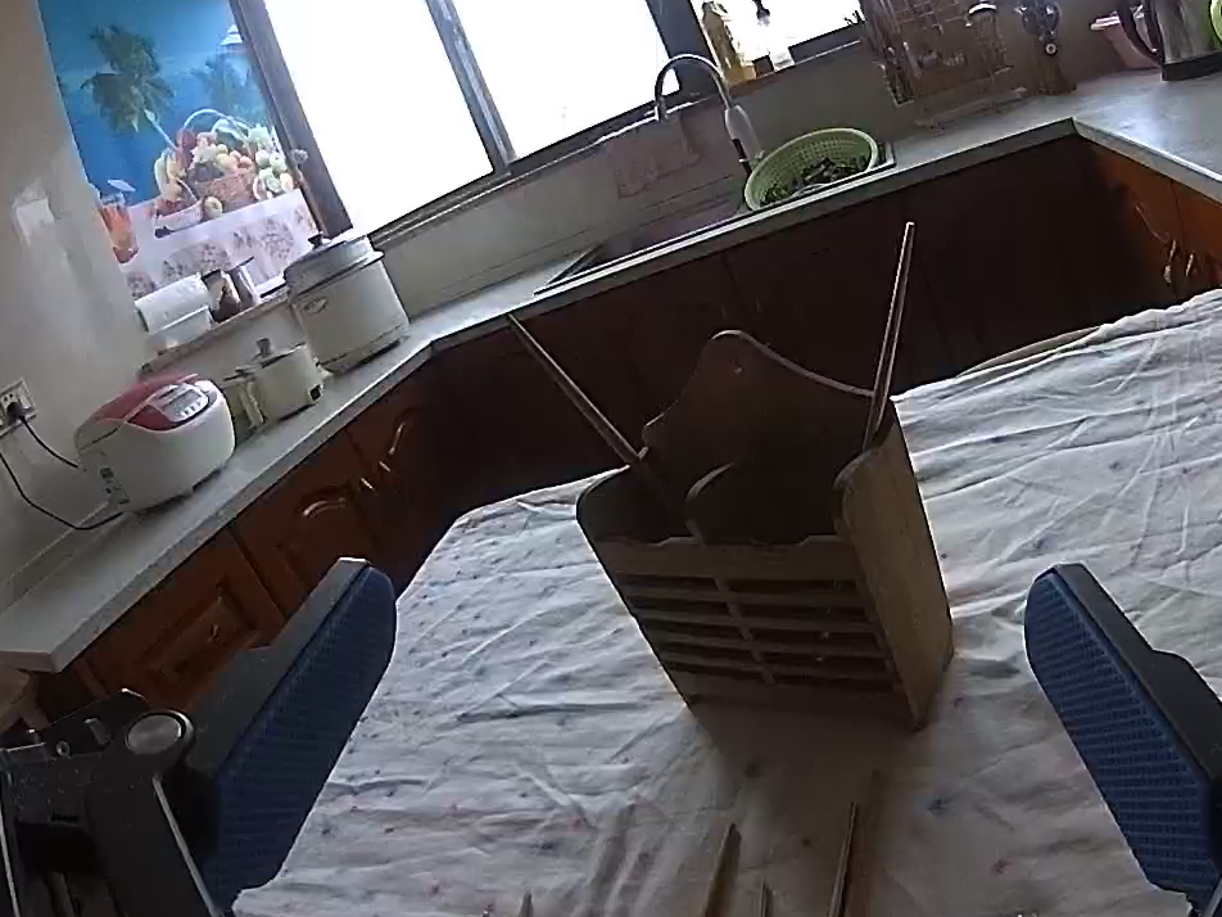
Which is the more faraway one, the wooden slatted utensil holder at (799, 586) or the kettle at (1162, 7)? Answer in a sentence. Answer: That's the kettle.
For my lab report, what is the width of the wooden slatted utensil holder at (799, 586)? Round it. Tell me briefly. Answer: Approximately 19 cm.
